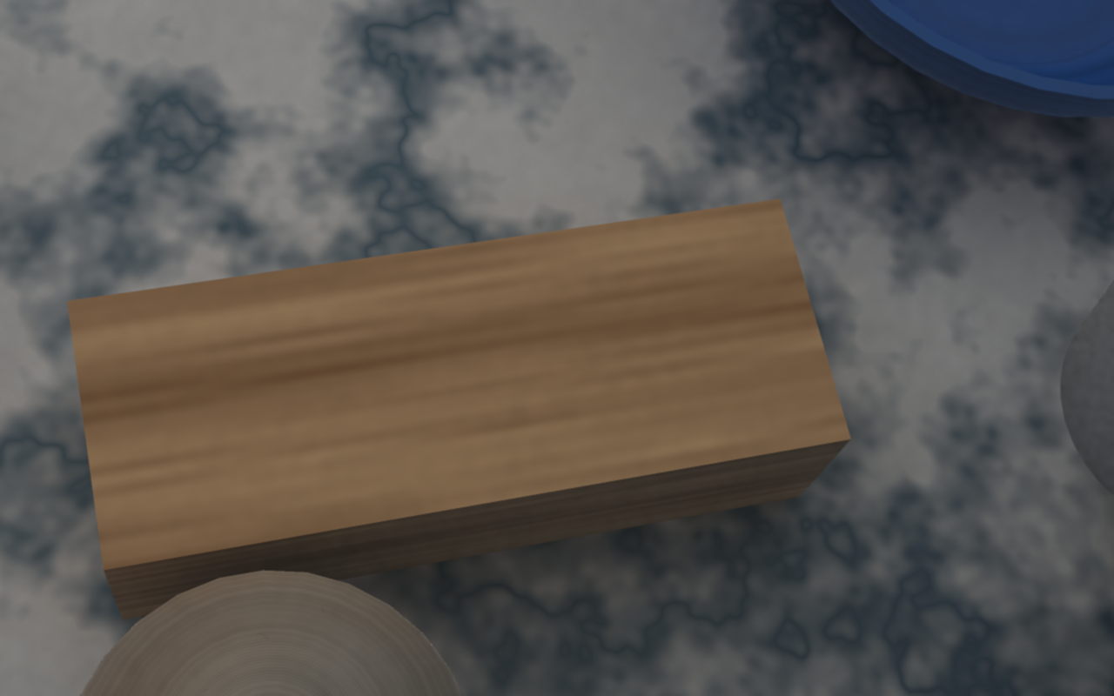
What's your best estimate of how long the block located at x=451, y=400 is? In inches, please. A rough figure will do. 5
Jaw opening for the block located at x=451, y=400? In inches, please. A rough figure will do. 2
